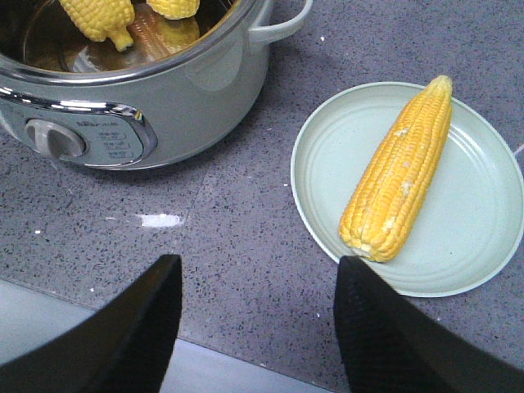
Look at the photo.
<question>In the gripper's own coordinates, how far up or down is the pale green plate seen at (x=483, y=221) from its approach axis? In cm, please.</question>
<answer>8.5cm down</answer>
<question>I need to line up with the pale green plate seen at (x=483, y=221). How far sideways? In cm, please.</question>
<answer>19.0cm to the right</answer>
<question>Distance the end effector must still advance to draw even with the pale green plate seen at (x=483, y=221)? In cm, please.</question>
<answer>21.1cm</answer>
